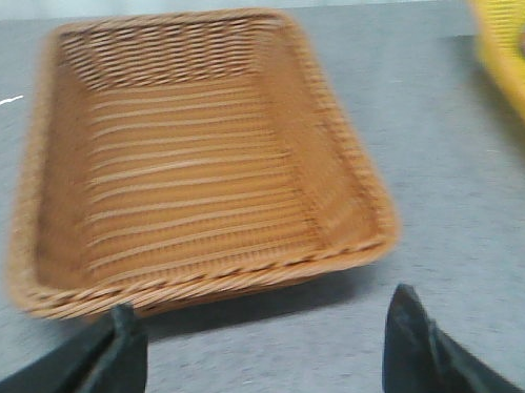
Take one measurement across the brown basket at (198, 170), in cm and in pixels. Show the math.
Real size ≈ 23.9 cm
Opposite edges: (22, 173), (359, 148)
Apparent size = √((359 − 22)² + (173 − 148)²) = 338 px
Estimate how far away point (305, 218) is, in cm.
41.0
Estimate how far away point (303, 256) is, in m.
0.312
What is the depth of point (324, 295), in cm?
37.5
